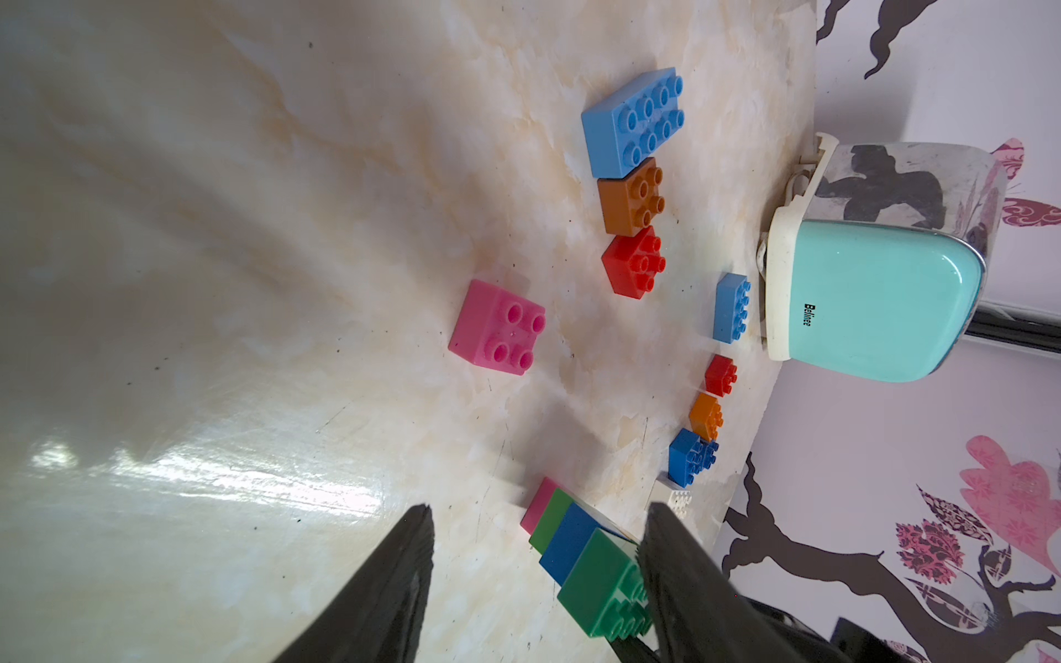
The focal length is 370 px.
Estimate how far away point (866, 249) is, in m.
0.385
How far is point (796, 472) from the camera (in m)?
0.718
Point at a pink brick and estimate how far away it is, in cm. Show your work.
Pixel: (499, 327)
Opposite edges: (459, 316), (534, 342)
Apparent span = sqrt((534 - 459)**2 + (342 - 316)**2) = 79 px
Actual span ~ 3.5 cm
Depth = focal length * actual span / apparent span = 370 * 3.5 / 79 = 16.4 cm
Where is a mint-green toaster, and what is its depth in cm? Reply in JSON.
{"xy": [878, 242], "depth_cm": 37.7}
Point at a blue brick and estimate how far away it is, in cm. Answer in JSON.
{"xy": [635, 120], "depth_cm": 17.7}
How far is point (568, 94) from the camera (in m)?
0.173
